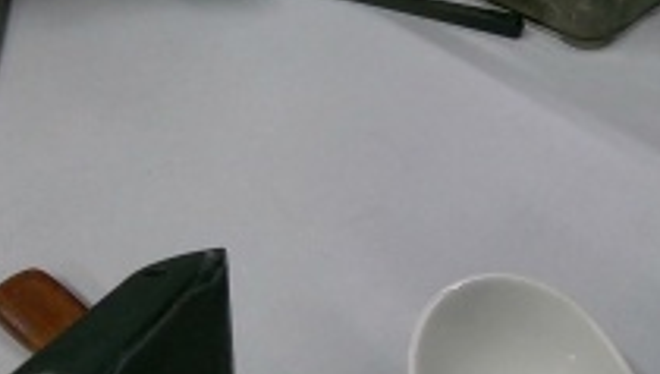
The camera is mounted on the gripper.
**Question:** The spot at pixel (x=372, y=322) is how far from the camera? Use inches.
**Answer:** approximately 6.3 in

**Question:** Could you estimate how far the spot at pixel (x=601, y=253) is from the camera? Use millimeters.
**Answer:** approximately 162 mm

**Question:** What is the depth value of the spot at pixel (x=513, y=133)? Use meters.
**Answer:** approximately 0.199 m

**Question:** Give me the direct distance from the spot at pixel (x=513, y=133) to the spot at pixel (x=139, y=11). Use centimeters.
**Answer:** approximately 17.1 cm

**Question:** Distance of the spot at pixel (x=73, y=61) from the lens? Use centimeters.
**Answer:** approximately 27.6 cm

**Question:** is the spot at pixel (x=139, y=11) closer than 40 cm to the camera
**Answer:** yes

